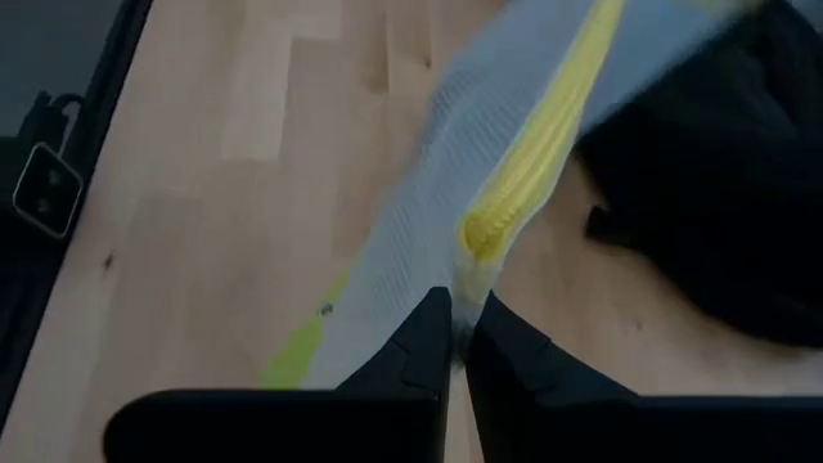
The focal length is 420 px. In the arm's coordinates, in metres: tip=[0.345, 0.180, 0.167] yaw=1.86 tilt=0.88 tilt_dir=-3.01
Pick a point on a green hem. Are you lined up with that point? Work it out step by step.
Green hem: pixel (302, 347)
Going straight down, the gripper lands at: (377, 394)
Offset right in the image ≈ -0.047 m
Offset up in the image ≈ 0.024 m
Image right, in the arm's axes = (cos(yaw), sin(yaw)) = (cos(1.86), sin(1.86)) = (-0.285, 0.958)
Image up, in the arm's axes = (-sin(yaw), cos(yaw)) = (-0.958, -0.285)
Move = offset right × image right + offset up × image up = -0.047 × (-0.285, 0.958) + 0.024 × (-0.958, -0.285) = (-0.010, -0.052) m
Target = tip + move = (0.345, 0.180) + (-0.010, -0.052) = (0.335, 0.128) m
Length of the move = √((-0.010)² + (-0.052)²) = 0.053 m
Lined up (within 0.02 m)? 0.053 ≥ 0.02, so no
